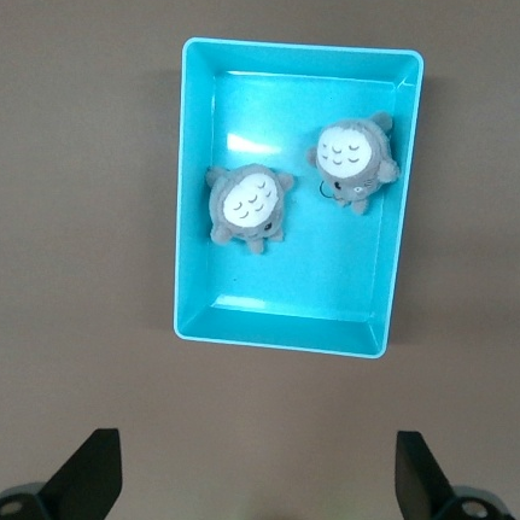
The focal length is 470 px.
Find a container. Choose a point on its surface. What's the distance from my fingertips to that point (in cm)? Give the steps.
Where the fingertips would meet: at (257, 458), depth ≈ 16.4 cm
Container: at (296, 276), depth ≈ 61.4 cm
Forward = object depth − fingertip depth = 61.4 − 16.4 = 45.0 cm
Right of the fingertips ≈ 2.2 cm
Down from the fingertips ≈ -6.8 cm
Total distance = √(forward² + right² + down²) = √(45.0² + 2.2² + (-6.8)²) = 45.6 cm
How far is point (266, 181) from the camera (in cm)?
53.7
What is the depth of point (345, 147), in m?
0.489
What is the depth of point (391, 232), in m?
0.527
